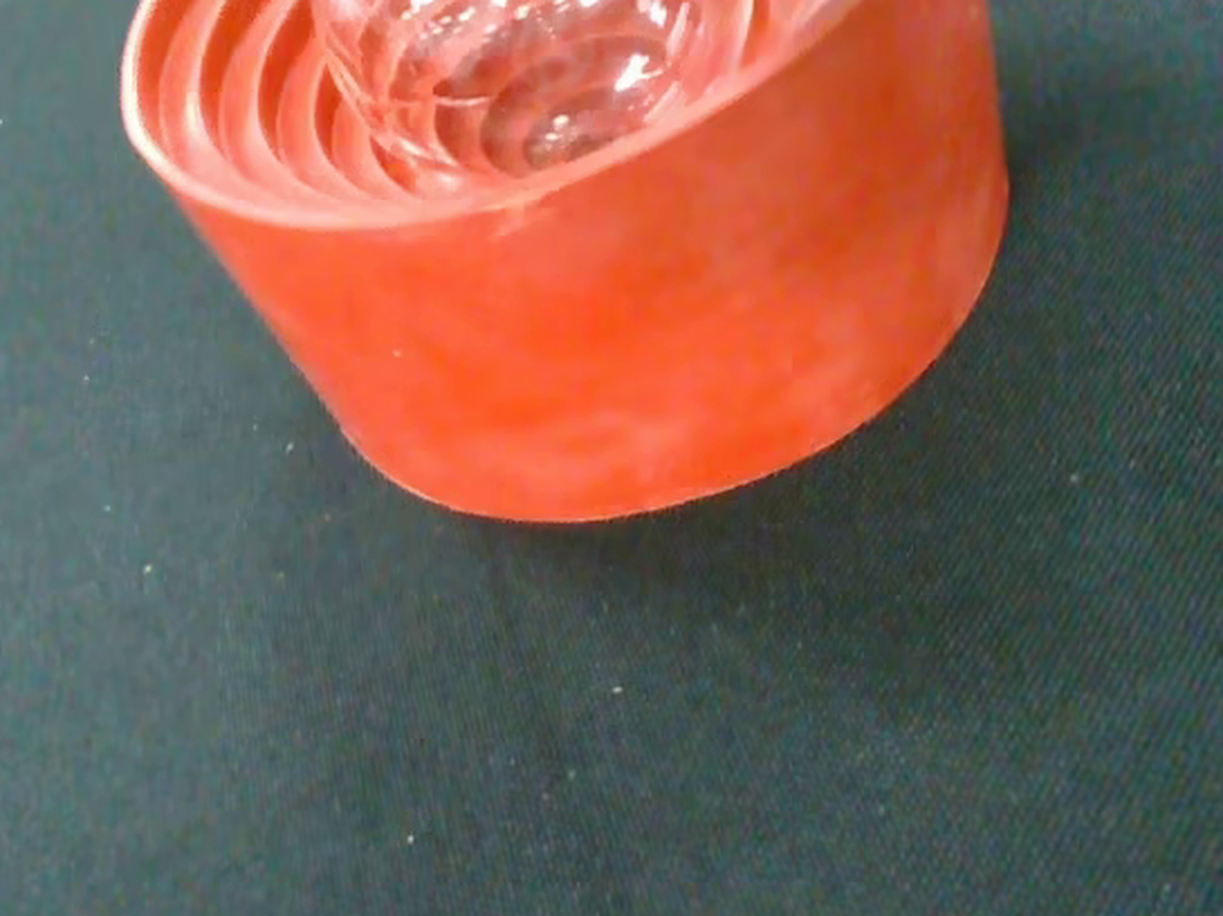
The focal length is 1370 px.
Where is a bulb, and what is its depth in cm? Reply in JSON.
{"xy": [512, 21], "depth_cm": 15.4}
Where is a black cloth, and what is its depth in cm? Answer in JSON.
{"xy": [149, 679], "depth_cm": 16.9}
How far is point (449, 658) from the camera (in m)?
0.156
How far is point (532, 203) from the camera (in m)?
0.122
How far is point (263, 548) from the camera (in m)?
0.176
